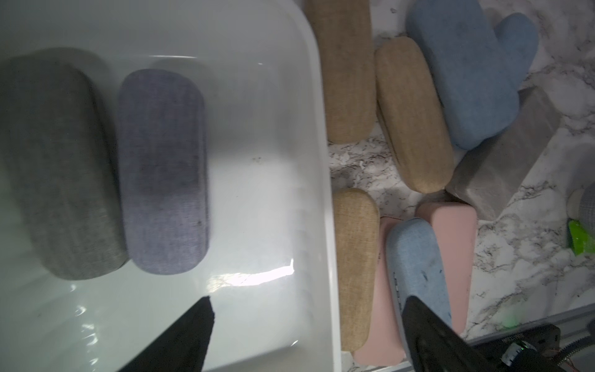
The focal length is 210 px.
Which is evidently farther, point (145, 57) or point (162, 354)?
point (145, 57)

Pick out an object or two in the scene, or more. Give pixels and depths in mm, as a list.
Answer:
- grey case (60,167): 148 mm
- lilac case (162,173): 161 mm

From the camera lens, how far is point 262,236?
220 millimetres

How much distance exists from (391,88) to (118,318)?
1.111 ft

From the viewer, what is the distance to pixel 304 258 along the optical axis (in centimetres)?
22.1

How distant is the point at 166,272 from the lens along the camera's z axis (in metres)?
0.176

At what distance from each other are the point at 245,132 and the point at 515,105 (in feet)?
0.970

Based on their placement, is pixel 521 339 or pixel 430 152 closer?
pixel 430 152

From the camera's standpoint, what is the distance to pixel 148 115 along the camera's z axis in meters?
0.155

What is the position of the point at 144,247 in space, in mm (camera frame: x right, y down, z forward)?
(-128, 44, 168)

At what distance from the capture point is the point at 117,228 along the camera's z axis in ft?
0.542

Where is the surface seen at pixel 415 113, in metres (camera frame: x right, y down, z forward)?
(0.114, -0.071, 0.211)

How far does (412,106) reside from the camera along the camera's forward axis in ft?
0.685

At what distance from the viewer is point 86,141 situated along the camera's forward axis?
0.150m

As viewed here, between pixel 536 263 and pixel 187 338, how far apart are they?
0.495m

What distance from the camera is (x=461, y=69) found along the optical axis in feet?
0.632

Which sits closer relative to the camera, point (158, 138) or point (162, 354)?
point (162, 354)

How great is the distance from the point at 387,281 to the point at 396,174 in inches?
4.60
